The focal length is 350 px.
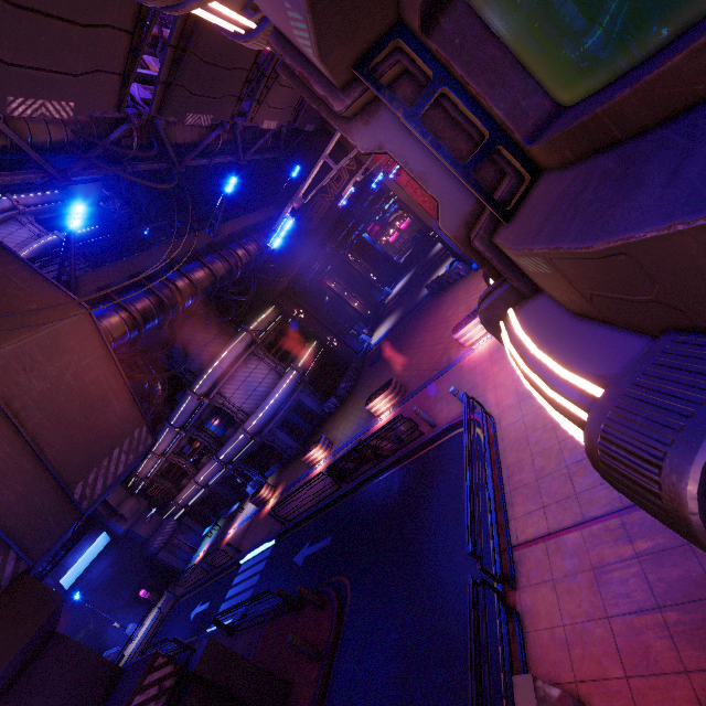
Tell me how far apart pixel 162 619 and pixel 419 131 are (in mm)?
35547

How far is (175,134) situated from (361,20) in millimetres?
14524

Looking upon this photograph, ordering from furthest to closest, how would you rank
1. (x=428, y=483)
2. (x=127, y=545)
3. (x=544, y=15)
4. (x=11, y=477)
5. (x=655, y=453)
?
(x=127, y=545) > (x=428, y=483) > (x=11, y=477) > (x=544, y=15) > (x=655, y=453)

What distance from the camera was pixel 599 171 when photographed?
177 centimetres

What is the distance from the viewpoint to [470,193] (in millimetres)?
3238

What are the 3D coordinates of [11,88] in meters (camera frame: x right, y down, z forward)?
(-6.01, -4.65, 6.21)

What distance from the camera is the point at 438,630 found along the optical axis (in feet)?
24.6

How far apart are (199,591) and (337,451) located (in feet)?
49.7

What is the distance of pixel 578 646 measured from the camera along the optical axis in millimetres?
5223

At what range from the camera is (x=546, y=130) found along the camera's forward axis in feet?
7.39

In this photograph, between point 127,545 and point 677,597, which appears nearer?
point 677,597

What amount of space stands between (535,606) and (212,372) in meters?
22.9

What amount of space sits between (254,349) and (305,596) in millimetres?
18840

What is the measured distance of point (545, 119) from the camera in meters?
2.30

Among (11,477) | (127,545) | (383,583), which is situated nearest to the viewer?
(11,477)

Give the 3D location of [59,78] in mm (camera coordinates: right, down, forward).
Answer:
(-5641, -5260, 6773)

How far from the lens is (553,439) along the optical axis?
8211 mm

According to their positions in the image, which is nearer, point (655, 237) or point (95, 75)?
point (655, 237)

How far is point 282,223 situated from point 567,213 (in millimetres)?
5727

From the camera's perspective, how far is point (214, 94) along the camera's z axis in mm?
10859

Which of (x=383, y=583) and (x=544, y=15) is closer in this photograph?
(x=544, y=15)

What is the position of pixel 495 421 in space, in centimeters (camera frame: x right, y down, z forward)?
(420, 202, 1037)

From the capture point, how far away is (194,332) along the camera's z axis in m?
25.4
